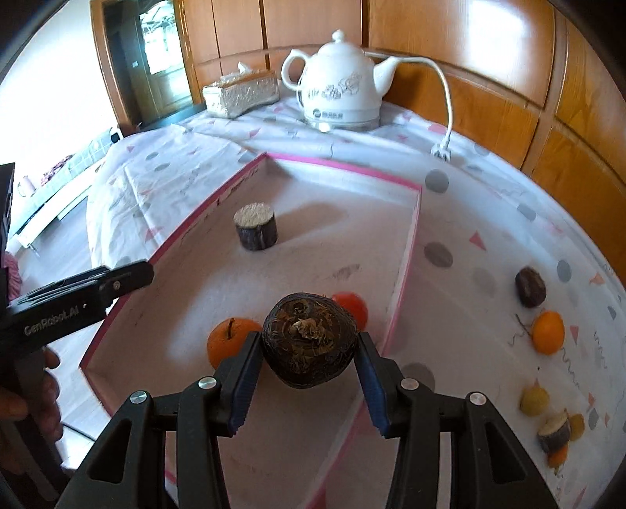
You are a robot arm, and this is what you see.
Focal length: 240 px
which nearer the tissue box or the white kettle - The white kettle.
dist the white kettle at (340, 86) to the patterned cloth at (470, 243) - 30.1 cm.
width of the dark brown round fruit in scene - 4.4 cm.
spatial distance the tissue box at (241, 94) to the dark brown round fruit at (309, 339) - 57.9 cm.
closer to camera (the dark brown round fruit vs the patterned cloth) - The dark brown round fruit.
